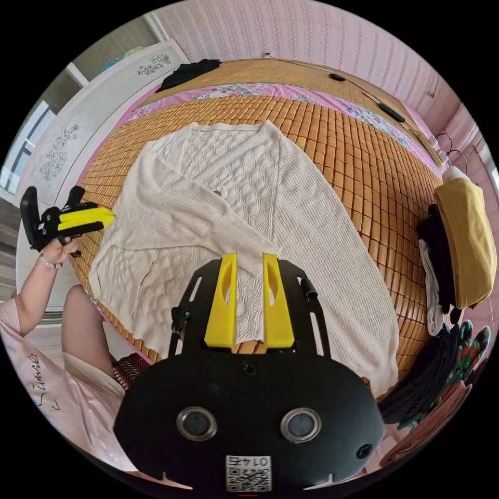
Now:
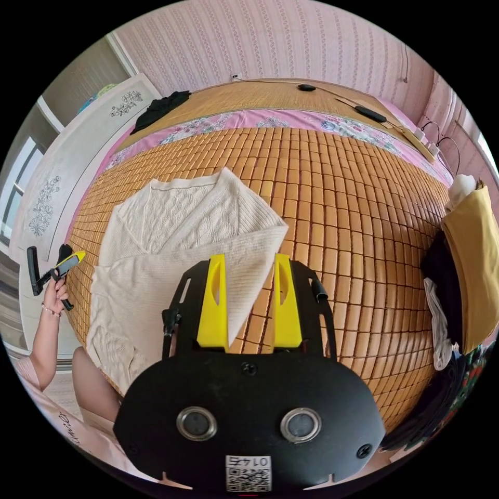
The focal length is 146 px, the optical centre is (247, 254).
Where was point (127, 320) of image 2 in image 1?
[151, 236]
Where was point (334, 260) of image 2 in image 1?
[350, 198]
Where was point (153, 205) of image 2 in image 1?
[193, 141]
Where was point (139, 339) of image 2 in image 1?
[161, 253]
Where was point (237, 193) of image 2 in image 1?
[279, 138]
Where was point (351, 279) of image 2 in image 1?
[362, 216]
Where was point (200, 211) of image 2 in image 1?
[244, 147]
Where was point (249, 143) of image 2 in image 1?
[286, 109]
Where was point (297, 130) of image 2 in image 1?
[326, 109]
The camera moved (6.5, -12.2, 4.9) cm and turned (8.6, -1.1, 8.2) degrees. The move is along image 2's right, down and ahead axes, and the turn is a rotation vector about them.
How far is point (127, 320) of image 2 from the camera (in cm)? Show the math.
Same point in image 1: (151, 236)
Lens distortion: too large to triangulate
Estimated depth ≈ 26.1 cm
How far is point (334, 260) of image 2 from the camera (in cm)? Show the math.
Same point in image 1: (350, 198)
Lens distortion: too large to triangulate
Estimated depth ≈ 22.5 cm
